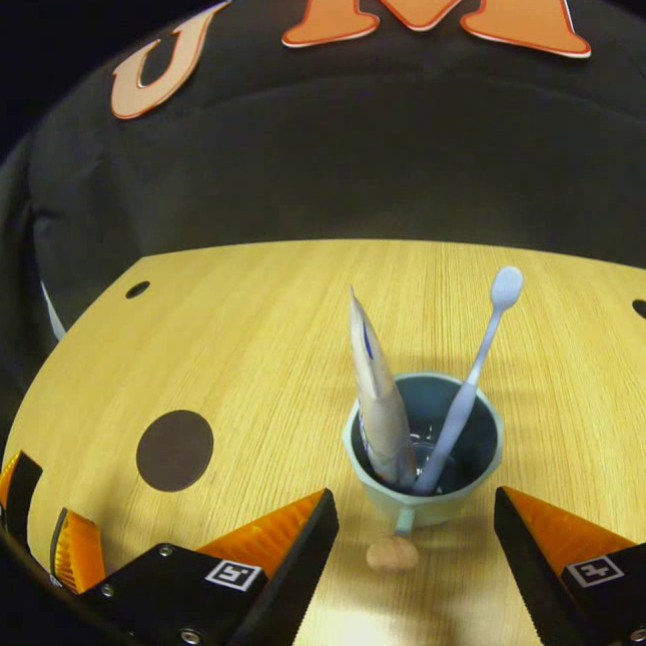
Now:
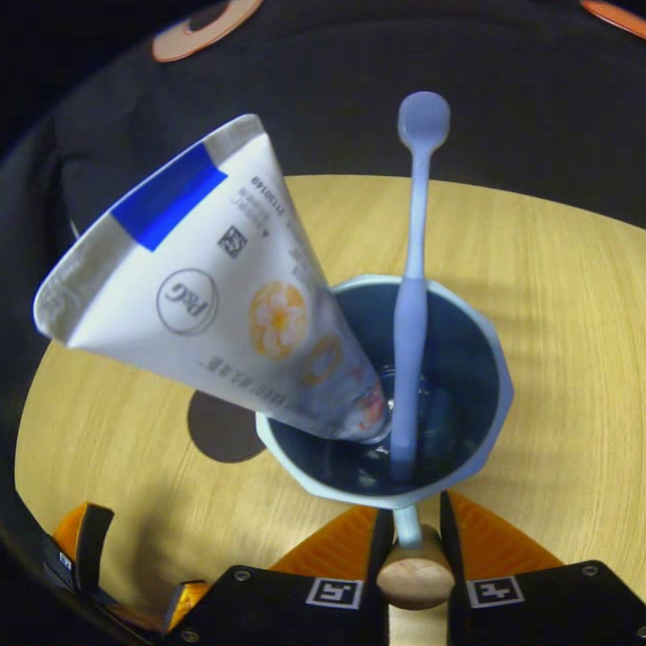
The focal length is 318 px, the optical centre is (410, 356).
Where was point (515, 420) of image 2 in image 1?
hidden
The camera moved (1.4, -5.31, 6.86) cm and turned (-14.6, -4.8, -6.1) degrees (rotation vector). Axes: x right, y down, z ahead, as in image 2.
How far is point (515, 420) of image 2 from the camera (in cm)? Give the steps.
Match in image 1: hidden, so can't triangulate
Depth by eye ≈ 19.3 cm
